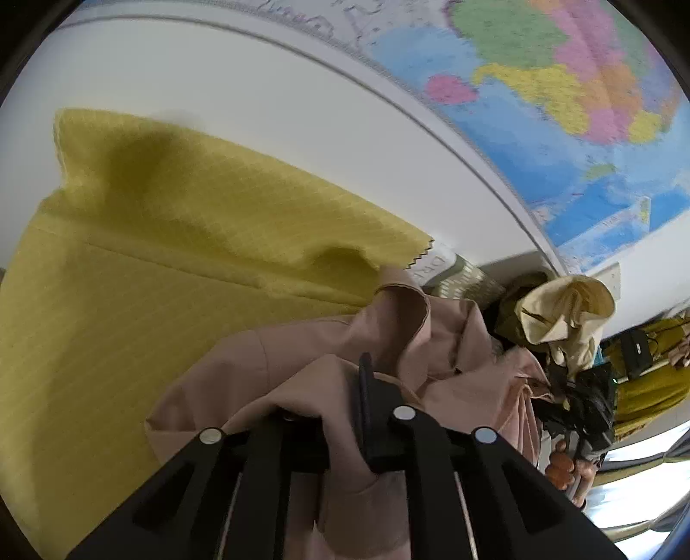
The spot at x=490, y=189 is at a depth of 0.212 metres.
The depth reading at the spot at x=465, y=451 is 0.069 metres.
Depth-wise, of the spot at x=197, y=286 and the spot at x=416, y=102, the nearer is the spot at x=416, y=102.
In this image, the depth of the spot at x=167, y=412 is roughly 0.126 metres.
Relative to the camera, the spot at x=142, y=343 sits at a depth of 0.146 metres.
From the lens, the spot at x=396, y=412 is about 0.082 metres away.
